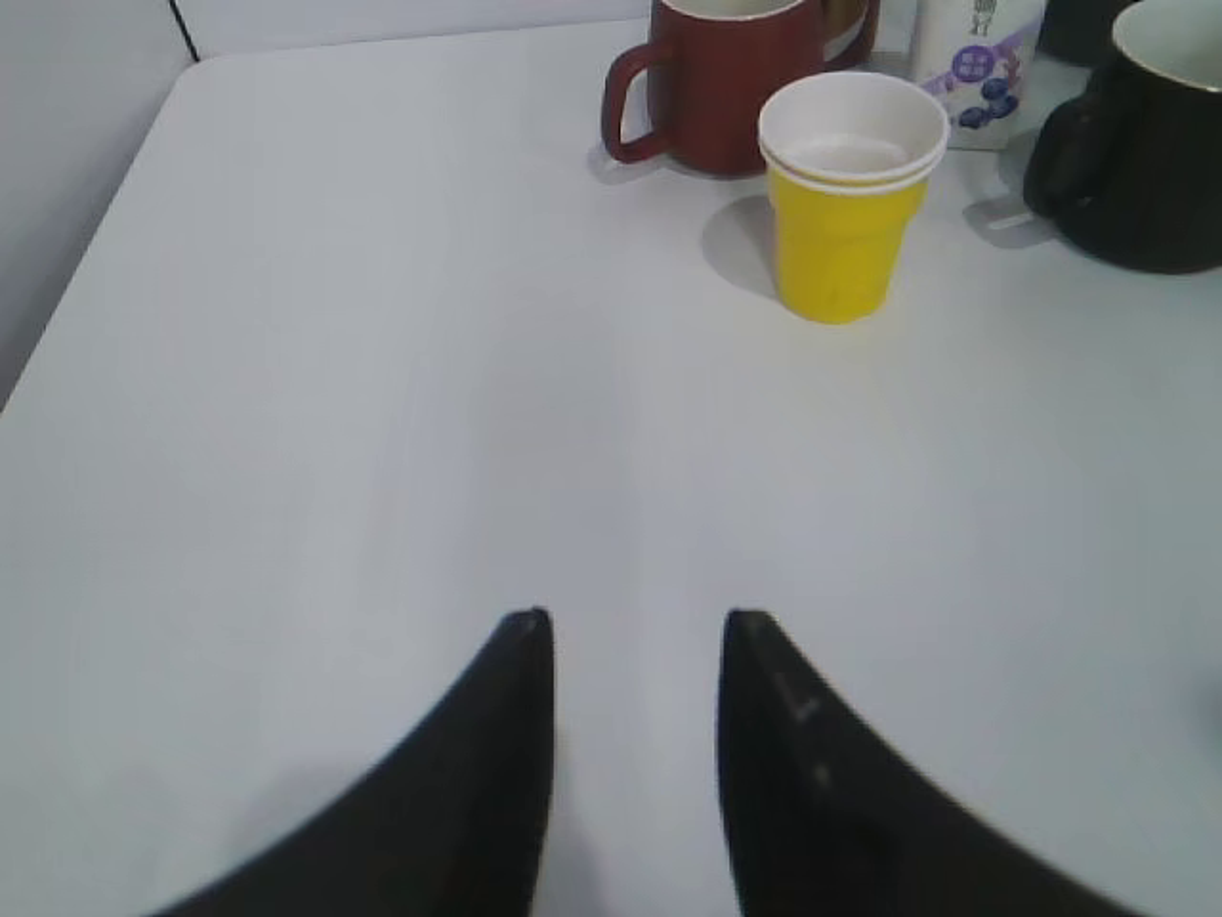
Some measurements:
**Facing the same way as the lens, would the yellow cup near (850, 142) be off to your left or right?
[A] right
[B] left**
A

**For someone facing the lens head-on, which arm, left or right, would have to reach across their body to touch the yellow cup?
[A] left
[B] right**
B

